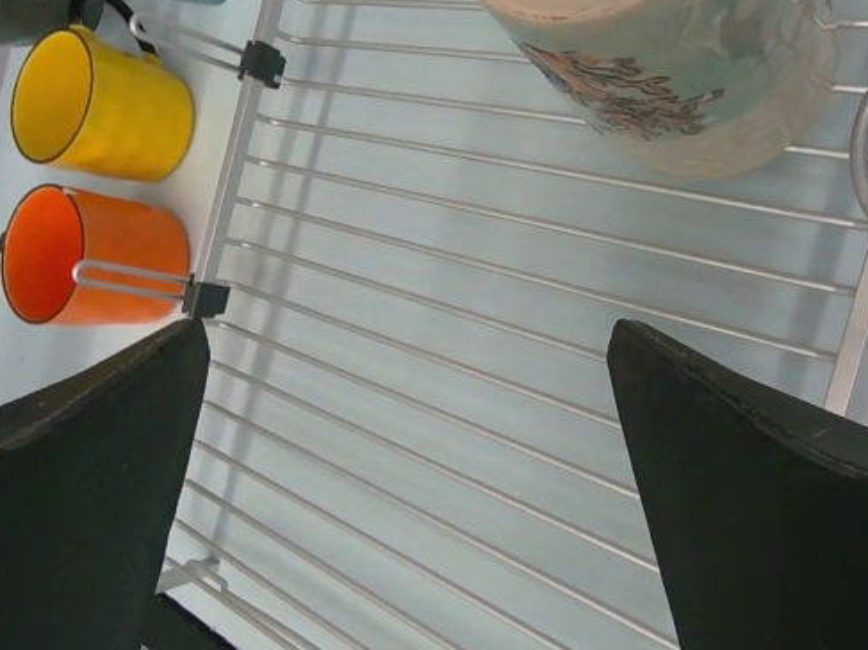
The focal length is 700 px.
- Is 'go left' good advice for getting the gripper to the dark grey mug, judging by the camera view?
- Yes
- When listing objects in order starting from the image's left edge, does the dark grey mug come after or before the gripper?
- Before
